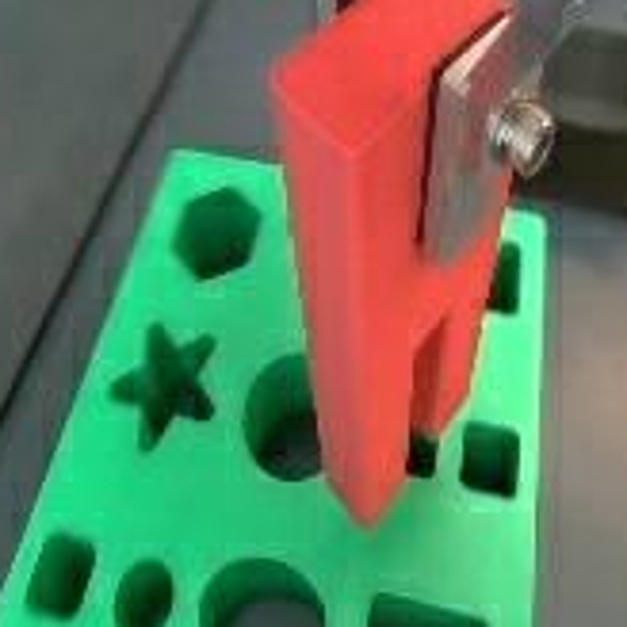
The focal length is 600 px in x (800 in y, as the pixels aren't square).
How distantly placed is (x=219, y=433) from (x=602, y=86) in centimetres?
33.1

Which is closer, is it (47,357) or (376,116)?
(376,116)

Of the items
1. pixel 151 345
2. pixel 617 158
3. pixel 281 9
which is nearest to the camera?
pixel 151 345

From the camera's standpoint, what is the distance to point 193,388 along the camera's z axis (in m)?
0.347

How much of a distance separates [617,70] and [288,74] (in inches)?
15.13

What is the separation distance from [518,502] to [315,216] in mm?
187

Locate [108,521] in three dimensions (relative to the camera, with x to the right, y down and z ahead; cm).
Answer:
(-9.4, 7.2, 28.5)

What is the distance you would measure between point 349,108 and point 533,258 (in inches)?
9.55

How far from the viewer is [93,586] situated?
274 millimetres

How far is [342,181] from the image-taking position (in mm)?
115

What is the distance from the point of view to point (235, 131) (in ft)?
1.489

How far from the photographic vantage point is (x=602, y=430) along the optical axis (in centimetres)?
33.1

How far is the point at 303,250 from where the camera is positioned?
0.472 feet

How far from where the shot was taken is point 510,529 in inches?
10.47

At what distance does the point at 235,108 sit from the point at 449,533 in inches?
11.80

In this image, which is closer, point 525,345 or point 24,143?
point 525,345

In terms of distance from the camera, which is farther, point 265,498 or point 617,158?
point 617,158

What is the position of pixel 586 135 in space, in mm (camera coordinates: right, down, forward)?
(171, -84, 359)

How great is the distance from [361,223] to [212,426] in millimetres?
197

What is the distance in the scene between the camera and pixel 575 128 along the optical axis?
35.8cm

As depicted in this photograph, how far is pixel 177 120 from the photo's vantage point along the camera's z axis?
0.464 m

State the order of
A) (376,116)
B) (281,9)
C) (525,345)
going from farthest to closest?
(281,9)
(525,345)
(376,116)

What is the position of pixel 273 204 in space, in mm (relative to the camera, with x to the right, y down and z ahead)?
(-23, -48, 357)
